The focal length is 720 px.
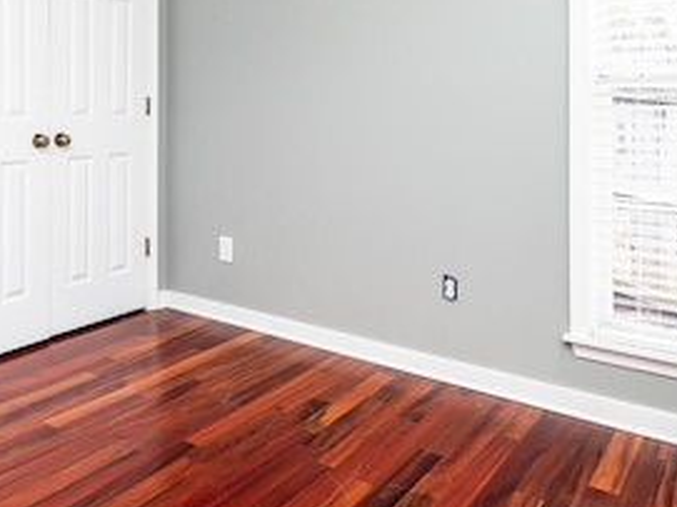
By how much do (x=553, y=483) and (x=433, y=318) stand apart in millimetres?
922

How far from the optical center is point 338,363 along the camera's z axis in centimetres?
330

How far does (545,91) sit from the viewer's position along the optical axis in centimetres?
279

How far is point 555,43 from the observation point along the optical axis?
108 inches

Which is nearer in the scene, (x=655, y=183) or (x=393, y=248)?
(x=655, y=183)

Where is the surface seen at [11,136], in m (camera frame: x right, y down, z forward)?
(-1.49, -0.53, 3.05)

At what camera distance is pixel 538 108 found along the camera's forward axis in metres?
2.81

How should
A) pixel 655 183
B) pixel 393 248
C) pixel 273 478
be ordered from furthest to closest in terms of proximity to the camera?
pixel 393 248
pixel 655 183
pixel 273 478

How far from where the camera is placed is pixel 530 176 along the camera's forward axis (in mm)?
2859

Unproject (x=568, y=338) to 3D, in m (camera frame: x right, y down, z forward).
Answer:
(0.83, 0.30, 2.84)

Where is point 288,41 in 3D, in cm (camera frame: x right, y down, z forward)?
(-25, -103, 340)

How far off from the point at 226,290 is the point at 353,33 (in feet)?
4.92

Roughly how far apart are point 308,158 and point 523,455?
161 centimetres

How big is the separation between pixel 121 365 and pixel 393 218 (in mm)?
1365

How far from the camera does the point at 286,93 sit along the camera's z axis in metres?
3.45

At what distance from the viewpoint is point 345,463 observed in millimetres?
2395

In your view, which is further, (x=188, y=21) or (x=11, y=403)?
(x=188, y=21)

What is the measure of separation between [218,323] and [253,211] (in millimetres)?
638

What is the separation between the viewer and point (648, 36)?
264 centimetres

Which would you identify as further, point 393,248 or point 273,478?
point 393,248

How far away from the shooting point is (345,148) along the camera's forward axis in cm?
330

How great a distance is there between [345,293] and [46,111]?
166 cm

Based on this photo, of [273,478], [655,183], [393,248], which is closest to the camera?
[273,478]
